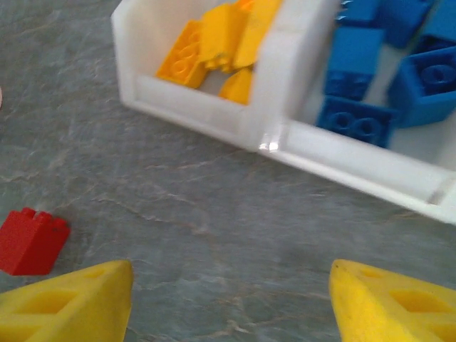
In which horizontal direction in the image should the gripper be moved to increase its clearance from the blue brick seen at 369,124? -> left
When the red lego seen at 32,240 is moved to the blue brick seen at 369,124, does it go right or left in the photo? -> right
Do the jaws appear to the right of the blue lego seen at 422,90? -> nope
